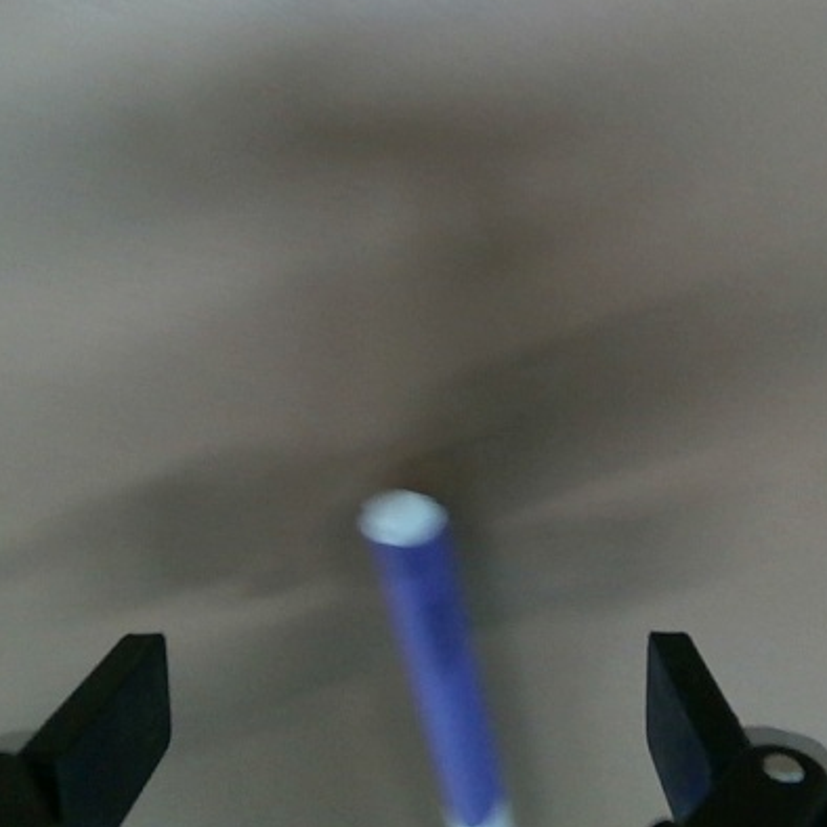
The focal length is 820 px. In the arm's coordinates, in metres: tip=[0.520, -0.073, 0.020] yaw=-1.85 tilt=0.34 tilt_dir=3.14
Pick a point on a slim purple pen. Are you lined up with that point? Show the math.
Slim purple pen: pixel (437, 693)
Spot straight below the gripper: (405, 602)
Gap right in the picture: about 0.007 m
Gap up in the picture: about -0.027 m
Picture right, in the arm's axes = (cos(yaw), sin(yaw)) = (cos(-1.85), sin(-1.85)) = (-0.276, -0.961)
Picture up, in the arm's axes = (-sin(yaw), cos(yaw)) = (0.961, -0.276)
Move = gap right * picture right + gap up * picture up = 0.007 * (-0.276, -0.961) + (-0.027) * (0.961, -0.276) = (-0.028, 0.001) m
Goal = tip + move = (0.520, -0.073) + (-0.028, 0.001) = (0.492, -0.072) m
Length of the move = sqrt((-0.028)^2 + 0.001^2) = 0.028 m
Lined up (within 0.02 m)? 0.028 >= 0.02, so no
